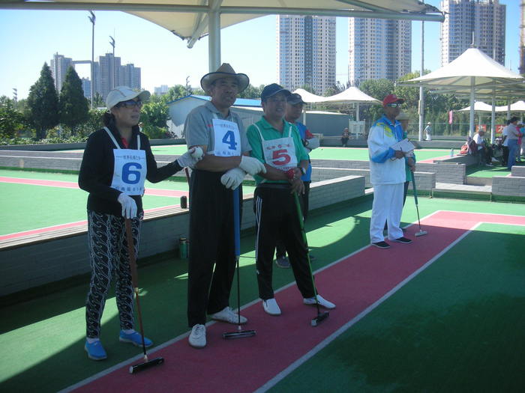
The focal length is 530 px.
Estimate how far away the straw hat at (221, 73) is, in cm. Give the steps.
Edge pixels: (200, 80), (249, 79)
Physical span parallel to the image plane ≈ 30.6 cm
Apparent span = √((249 − 200)² + (80 − 79)²) = 49 px
Depth = focal length × physical span ÷ apparent span = 530 × 30.6 ÷ 49 = 331.0 cm
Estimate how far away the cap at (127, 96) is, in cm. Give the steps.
Edge pixels: (105, 103), (149, 91)
Physical span parallel to the image plane ≈ 25.7 cm
Apparent span = √((149 − 105)² + (103 − 91)²) = 46 px
Depth = focal length × physical span ÷ apparent span = 530 × 25.7 ÷ 46 = 296.1 cm
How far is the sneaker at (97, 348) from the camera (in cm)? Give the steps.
Edge pixels: (84, 350), (105, 350)
Physical span parallel to the image plane ≈ 12.5 cm
Apparent span = 105 − 84 = 21 px
Depth = focal length × physical span ÷ apparent span = 530 × 12.5 ÷ 21 = 315.5 cm
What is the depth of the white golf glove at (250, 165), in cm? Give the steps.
Edge pixels: (239, 163), (266, 171)
Physical span parallel to the image plane ≈ 17.5 cm
Apparent span = √((266 − 239)² + (171 − 163)²) = 28 px
Depth = focal length × physical span ÷ apparent span = 530 × 17.5 ÷ 28 = 331.2 cm
